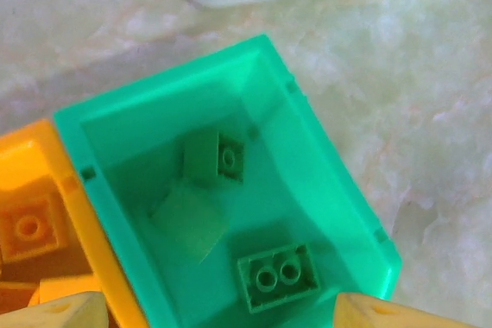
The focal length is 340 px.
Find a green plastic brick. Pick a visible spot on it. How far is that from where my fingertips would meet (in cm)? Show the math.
Where the fingertips would meet: at (219, 287), depth ≈ 9.5 cm
Green plastic brick: at (278, 276), depth ≈ 21.3 cm
Ahead = object depth - fingertip depth = 21.3 - 9.5 = 11.8 cm
Right of the fingertips ≈ 3.8 cm
Down from the fingertips ≈ 3.0 cm
Straight-line distance = √(ahead² + right² + down²) = √(11.8² + 3.8² + 3.0²) = 12.8 cm
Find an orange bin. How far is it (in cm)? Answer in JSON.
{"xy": [5, 186], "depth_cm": 17.3}
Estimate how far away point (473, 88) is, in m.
0.293
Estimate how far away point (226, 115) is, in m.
0.241
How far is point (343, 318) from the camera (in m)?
0.087
